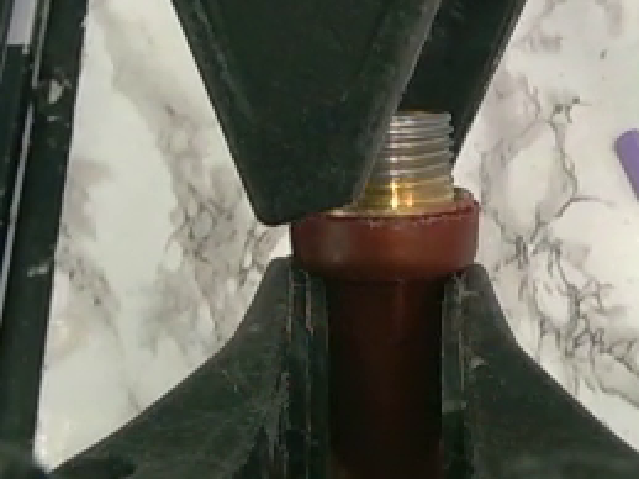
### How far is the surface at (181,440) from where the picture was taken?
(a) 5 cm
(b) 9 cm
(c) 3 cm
b

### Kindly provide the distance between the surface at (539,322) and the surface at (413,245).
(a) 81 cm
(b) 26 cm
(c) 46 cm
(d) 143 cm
b

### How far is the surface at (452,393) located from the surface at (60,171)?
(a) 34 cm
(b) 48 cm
a

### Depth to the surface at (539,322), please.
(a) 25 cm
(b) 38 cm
b

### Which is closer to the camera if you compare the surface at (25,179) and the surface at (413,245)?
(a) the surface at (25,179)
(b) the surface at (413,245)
b

